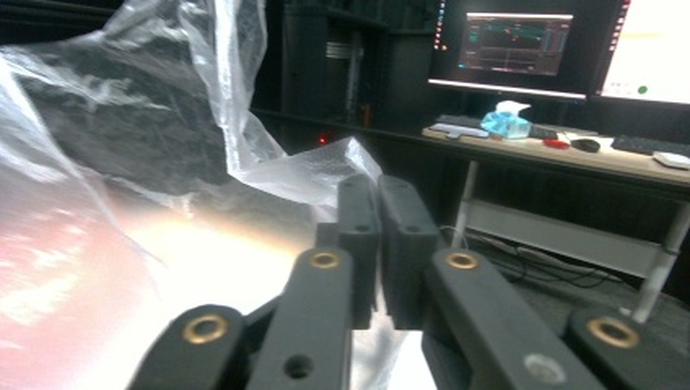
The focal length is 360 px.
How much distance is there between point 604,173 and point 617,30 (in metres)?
0.608

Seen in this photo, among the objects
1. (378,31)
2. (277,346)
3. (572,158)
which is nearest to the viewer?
(277,346)

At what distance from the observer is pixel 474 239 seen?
5.597 ft

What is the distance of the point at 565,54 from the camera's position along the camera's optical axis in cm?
126.5

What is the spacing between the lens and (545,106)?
1.486 metres

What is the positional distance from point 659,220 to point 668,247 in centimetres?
11.3

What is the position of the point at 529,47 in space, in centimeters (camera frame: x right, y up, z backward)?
(69.4, 55.1, -131.7)

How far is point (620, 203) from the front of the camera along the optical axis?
53.82 inches

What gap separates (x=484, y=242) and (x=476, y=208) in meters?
0.215

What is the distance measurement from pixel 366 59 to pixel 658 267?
62.67 inches

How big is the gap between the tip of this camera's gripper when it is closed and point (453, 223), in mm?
1688

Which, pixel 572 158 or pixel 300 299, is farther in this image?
pixel 572 158

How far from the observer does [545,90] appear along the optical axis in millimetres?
1324

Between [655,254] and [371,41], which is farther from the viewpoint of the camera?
[371,41]

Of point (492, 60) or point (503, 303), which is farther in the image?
point (492, 60)

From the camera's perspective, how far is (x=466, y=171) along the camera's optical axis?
1608mm

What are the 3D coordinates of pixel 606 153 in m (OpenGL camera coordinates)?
(0.788, 0.124, -1.056)

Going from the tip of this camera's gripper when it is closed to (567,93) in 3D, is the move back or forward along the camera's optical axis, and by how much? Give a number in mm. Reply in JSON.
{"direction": "forward", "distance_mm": 1178}

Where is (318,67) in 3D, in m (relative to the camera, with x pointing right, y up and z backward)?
(-0.115, 0.556, -1.542)

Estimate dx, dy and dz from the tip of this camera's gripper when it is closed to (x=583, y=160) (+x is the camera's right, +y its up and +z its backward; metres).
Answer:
(0.653, 0.103, -0.861)

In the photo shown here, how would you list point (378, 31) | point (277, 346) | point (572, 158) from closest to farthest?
point (277, 346) < point (572, 158) < point (378, 31)

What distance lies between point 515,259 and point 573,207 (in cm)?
35.6

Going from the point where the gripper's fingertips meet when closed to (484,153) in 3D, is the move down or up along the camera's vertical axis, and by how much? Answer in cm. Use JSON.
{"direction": "up", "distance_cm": 12.3}

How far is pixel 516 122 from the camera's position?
116.5cm

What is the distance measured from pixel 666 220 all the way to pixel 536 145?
68.6cm

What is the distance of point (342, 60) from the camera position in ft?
6.271

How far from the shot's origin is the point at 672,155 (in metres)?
1.028
